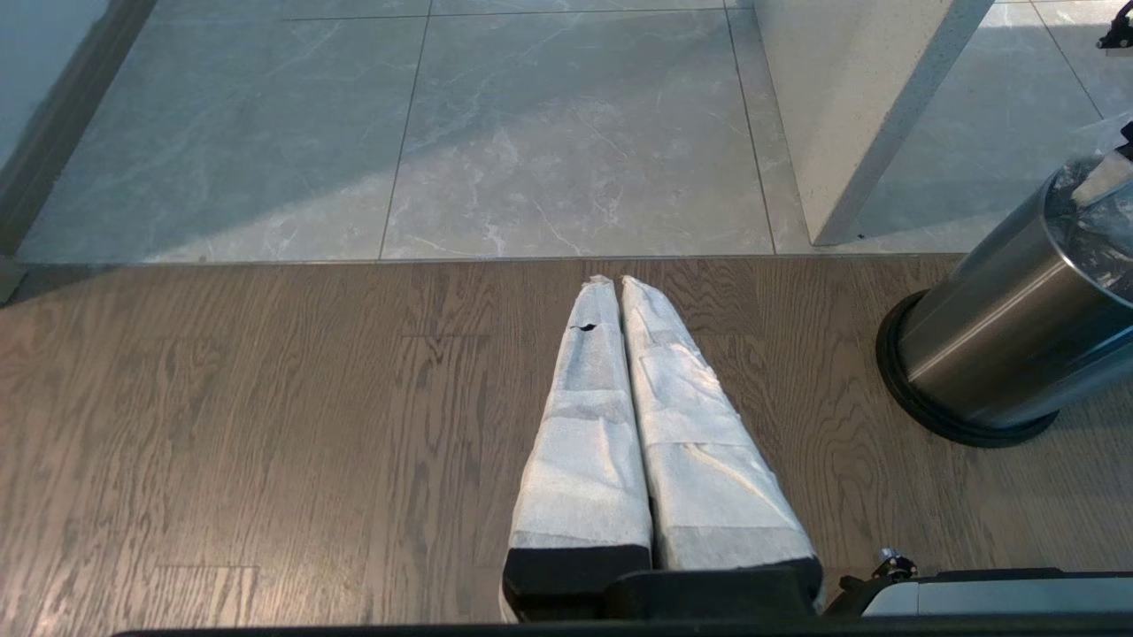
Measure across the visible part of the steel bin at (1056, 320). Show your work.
Physical size ~ 17.9 cm
Edge pixels: (986, 237), (1108, 382)
Size in the image = sqrt((1108 - 986)**2 + (382 - 237)**2) = 189 px
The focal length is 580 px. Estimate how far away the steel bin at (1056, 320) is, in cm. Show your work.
Distance from the camera = focal length * physical size / size in the image = 580 * 17.9 / 189 = 54.9 cm
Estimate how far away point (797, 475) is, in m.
0.715
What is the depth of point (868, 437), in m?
0.733
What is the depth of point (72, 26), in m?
1.036
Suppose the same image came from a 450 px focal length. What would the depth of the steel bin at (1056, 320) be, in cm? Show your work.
Distance from the camera = focal length * physical size / size in the image = 450 * 17.9 / 189 = 42.6 cm
